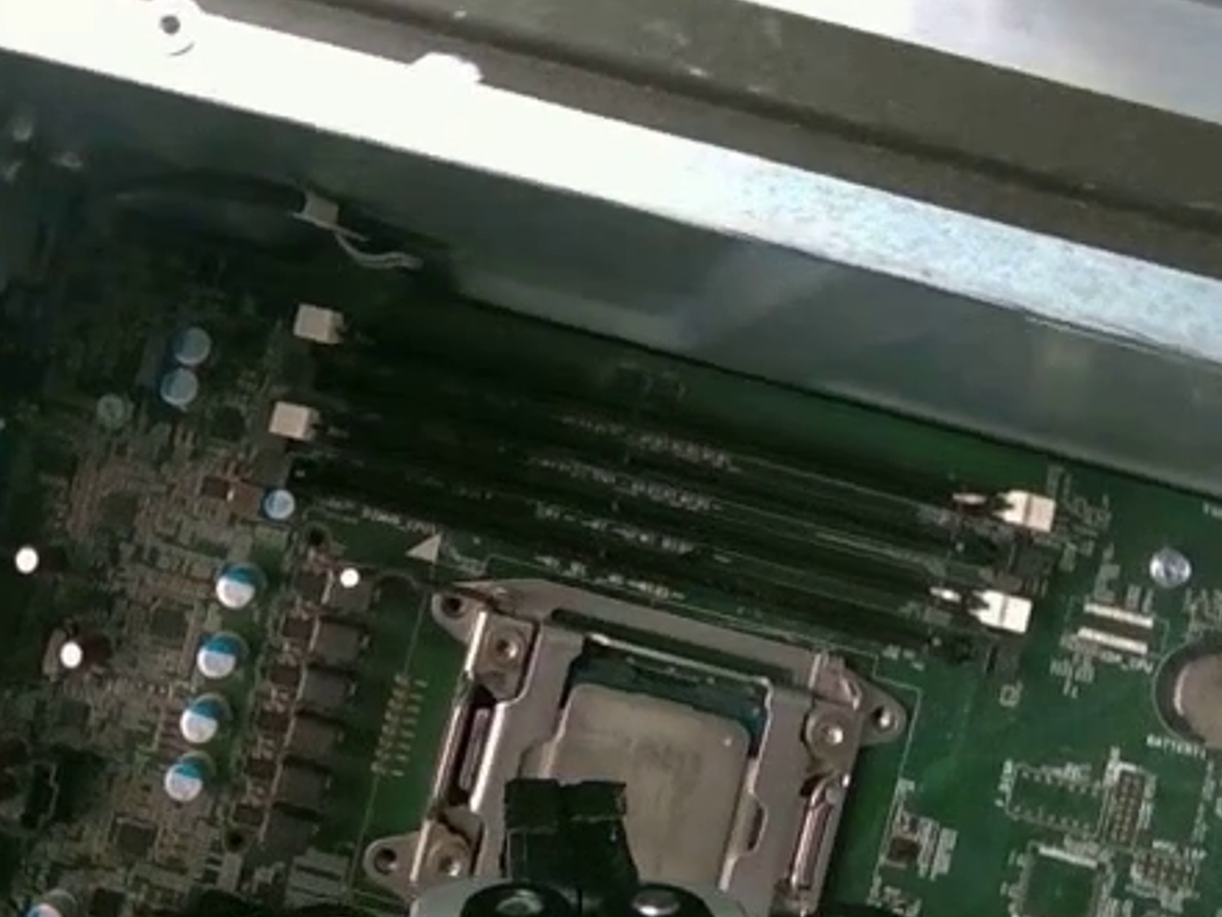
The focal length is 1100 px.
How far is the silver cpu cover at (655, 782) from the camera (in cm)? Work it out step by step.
Real span ≈ 8.2 cm
Edges: (448, 731), (835, 826)
Span in pixels = sqrt((835 - 448)^2 + (826 - 731)^2) = 398 px
Distance = focal length * real span / span in pixels = 1100 * 8.2 / 398 = 22.7 cm
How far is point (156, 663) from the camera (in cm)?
23.5
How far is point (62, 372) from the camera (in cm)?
23.7
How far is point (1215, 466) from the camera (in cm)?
20.4
